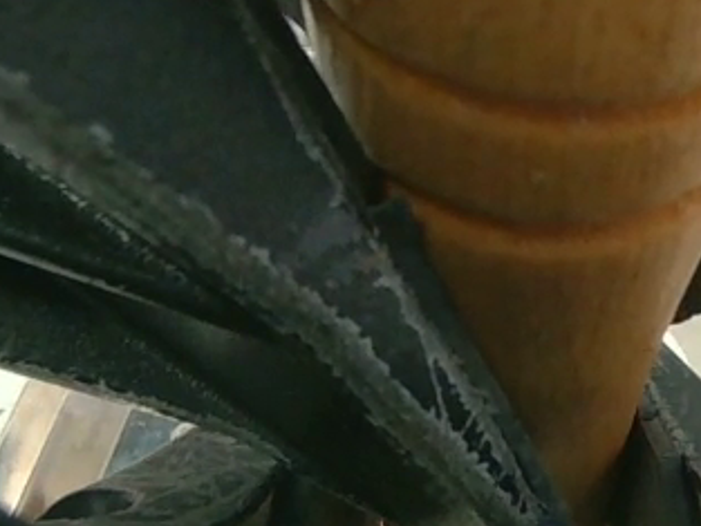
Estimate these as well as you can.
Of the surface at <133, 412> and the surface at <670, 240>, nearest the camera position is the surface at <670, 240>.
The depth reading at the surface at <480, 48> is two inches.
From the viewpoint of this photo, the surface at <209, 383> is three inches away.
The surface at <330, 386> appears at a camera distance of three inches.
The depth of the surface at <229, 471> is three inches.
